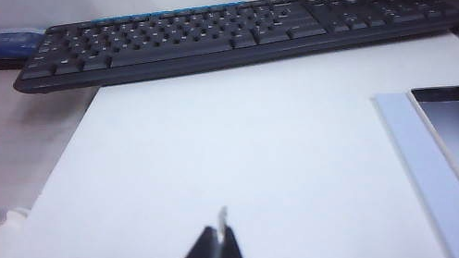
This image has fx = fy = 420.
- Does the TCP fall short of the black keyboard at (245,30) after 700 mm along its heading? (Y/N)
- N
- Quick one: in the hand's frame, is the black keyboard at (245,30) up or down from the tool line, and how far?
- 88 mm down
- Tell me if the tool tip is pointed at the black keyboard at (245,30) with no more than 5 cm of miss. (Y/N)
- N
